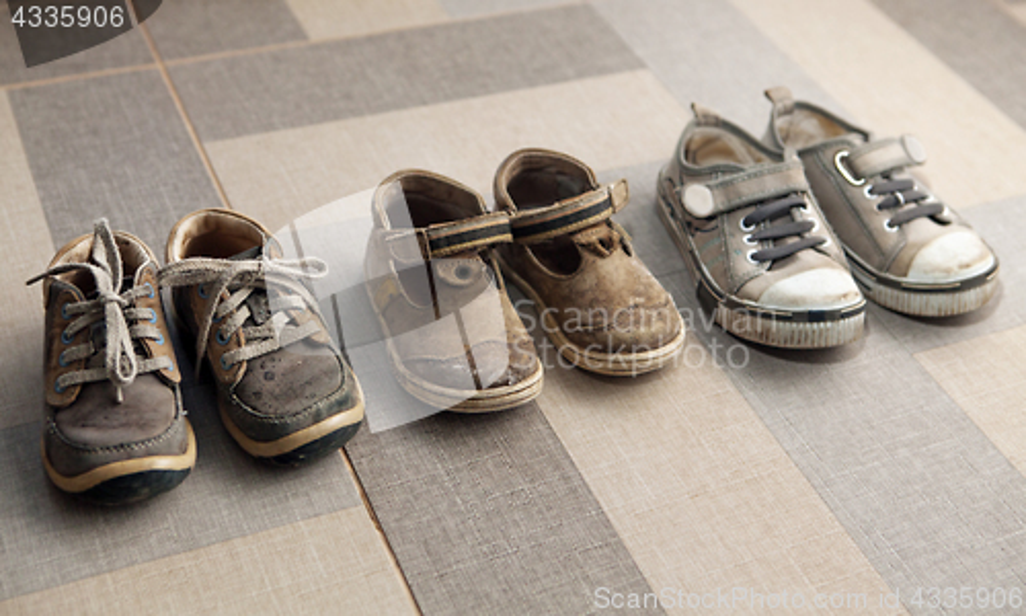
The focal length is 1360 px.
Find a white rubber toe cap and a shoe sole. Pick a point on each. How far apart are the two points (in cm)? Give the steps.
White rubber toe cap: pixel (813, 290), depth ≈ 59.4 cm
Shoe sole: pixel (766, 317), depth ≈ 60.0 cm
Offset across the image ≈ 2.3 cm
Depth offset = 60.0 − 59.4 = 0.6 cm
Total distance = √(offset across the image² + depth offset²) = √(2.3² + 0.6²) = 2.4 cm
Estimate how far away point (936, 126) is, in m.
0.77
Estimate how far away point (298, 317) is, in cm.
55.6
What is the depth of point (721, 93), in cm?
77.4
